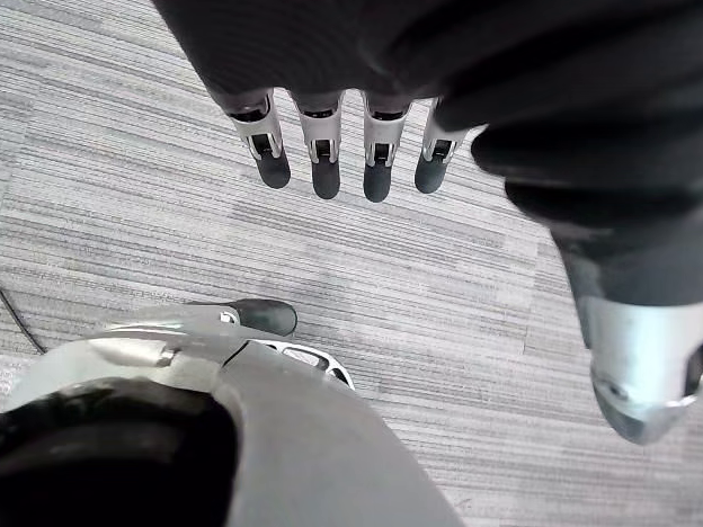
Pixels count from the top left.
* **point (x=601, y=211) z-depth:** 63 mm
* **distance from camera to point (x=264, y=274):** 583 mm
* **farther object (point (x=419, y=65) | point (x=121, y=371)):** point (x=121, y=371)
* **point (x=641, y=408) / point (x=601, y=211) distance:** 64 mm
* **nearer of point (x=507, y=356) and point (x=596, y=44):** point (x=596, y=44)
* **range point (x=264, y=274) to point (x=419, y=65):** 545 mm
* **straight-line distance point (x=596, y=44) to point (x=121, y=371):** 211 mm
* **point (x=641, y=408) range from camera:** 89 mm
